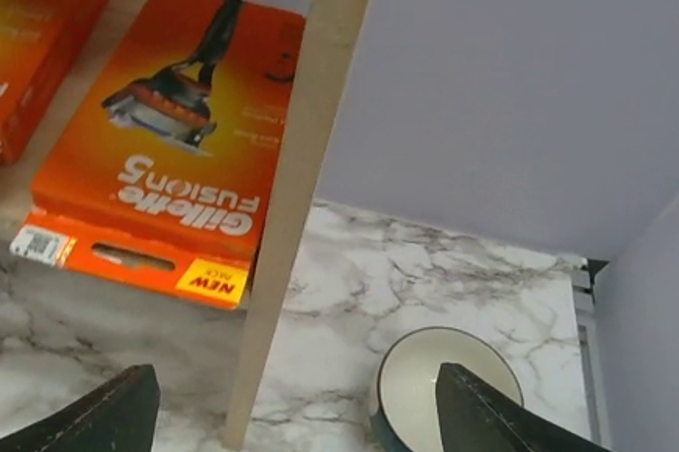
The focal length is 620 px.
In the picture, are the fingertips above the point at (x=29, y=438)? yes
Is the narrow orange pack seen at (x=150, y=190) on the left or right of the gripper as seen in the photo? left
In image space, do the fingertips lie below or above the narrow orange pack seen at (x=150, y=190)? below
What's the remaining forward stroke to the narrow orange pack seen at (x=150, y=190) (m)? 0.130 m
